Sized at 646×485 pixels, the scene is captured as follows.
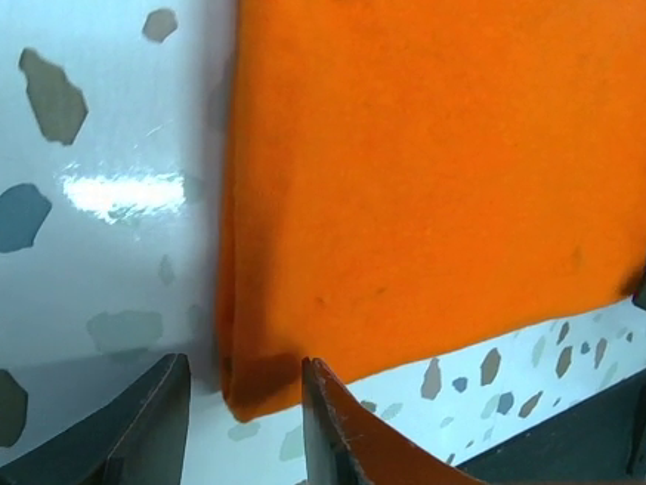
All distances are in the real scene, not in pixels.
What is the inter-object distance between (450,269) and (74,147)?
126mm

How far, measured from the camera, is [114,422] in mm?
92

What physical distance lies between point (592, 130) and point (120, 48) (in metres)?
0.180

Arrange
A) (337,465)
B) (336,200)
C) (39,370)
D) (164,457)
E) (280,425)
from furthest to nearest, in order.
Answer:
(280,425) → (336,200) → (39,370) → (164,457) → (337,465)

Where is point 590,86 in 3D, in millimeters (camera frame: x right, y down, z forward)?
(97, -56, 220)

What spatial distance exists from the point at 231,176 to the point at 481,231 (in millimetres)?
98

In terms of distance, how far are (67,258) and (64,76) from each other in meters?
0.039

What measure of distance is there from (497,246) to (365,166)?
0.074m

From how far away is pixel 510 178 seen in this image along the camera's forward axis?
0.671 feet

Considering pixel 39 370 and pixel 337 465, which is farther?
pixel 39 370

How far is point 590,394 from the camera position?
0.347 metres

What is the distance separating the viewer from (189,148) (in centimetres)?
13.7

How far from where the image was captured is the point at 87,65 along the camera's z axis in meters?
0.117

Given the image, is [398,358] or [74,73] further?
[398,358]

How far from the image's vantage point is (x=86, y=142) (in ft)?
0.396

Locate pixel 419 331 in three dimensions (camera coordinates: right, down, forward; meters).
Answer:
(0.032, 0.030, 0.195)

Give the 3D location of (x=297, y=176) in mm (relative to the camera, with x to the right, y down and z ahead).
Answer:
(-7, -16, 146)

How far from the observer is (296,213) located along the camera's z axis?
148mm

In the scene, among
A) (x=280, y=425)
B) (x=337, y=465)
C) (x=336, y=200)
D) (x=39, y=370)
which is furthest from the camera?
(x=280, y=425)

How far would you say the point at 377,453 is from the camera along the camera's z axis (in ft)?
0.276

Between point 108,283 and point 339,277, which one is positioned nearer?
point 108,283

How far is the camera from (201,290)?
5.92 inches

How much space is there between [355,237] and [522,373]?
0.161 m
